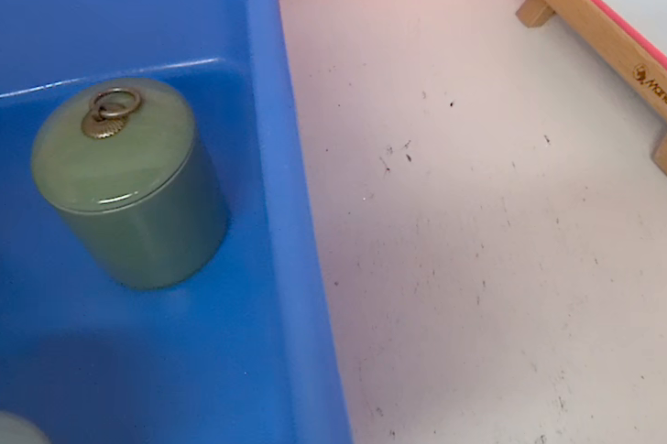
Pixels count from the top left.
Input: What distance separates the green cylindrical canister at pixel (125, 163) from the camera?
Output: It's roughly 11.8 in from the lens.
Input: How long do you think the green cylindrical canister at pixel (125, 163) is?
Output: 4.3 in.
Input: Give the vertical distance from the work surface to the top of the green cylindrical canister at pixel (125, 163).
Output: It reaches 3.6 in.
